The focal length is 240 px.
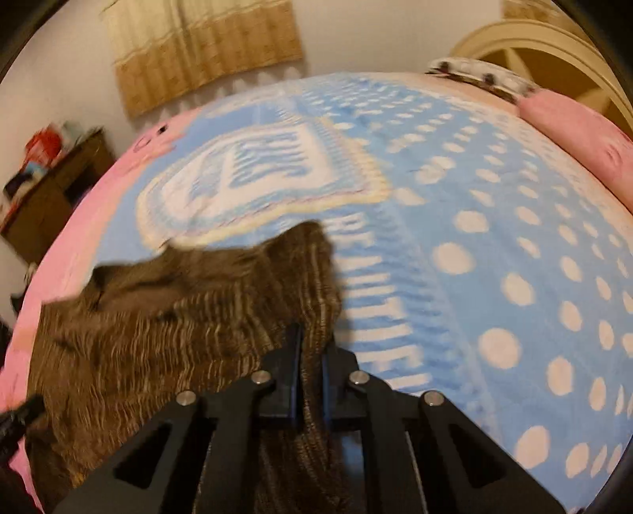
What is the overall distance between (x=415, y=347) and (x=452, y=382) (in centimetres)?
3.0

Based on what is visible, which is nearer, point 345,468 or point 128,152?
point 345,468

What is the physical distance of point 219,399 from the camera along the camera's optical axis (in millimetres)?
63

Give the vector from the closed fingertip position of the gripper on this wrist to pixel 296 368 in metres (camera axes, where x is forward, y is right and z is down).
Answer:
(-0.049, -0.006, -0.002)

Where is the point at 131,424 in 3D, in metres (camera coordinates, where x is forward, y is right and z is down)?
(0.093, -0.106, 0.092)

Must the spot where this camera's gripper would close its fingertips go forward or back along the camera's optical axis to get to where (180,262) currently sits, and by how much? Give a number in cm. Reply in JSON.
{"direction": "forward", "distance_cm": 4.5}

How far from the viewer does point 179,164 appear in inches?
13.96

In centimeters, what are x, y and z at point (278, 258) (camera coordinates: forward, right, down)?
(14.5, -1.9, -0.7)

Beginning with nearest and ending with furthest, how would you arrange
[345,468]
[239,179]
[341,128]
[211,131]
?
[345,468]
[239,179]
[341,128]
[211,131]

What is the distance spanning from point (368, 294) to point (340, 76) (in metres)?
1.049

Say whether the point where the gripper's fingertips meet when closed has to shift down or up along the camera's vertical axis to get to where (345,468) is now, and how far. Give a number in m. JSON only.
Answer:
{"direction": "down", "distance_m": 0.054}

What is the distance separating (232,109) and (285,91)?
0.205 m

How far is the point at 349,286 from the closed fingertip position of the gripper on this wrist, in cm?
4.2

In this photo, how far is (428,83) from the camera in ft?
1.993

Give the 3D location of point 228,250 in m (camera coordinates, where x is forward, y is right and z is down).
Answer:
(0.172, -0.059, -0.015)

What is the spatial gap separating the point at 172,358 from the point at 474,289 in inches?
7.66

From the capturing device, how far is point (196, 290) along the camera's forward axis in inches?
5.92

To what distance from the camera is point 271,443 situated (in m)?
0.086

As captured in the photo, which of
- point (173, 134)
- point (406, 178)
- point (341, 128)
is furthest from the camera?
point (173, 134)

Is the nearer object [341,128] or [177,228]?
[177,228]

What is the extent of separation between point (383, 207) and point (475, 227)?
82 millimetres

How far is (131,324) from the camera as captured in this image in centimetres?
14.0

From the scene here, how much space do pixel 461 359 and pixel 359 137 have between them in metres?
0.294

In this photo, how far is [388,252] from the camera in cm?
16.3

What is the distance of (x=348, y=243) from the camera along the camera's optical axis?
0.173 meters

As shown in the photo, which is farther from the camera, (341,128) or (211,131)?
(211,131)

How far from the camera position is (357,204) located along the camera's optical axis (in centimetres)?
20.0
